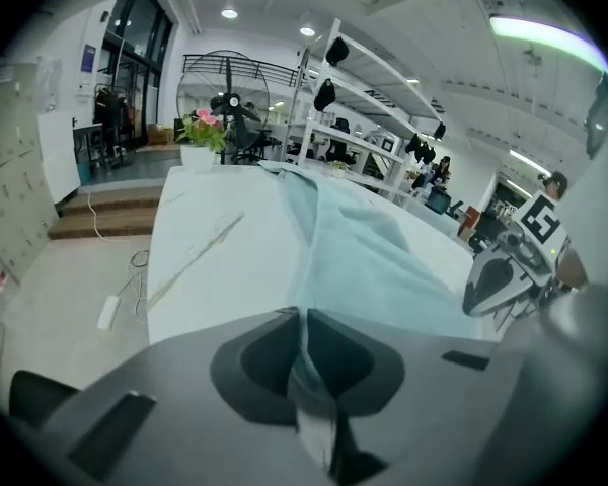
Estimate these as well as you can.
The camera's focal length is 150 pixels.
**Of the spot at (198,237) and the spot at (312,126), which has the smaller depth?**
the spot at (198,237)

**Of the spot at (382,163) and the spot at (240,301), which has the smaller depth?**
the spot at (240,301)

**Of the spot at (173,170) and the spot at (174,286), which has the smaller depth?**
the spot at (174,286)

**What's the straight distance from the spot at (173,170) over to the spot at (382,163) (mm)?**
~6435 mm

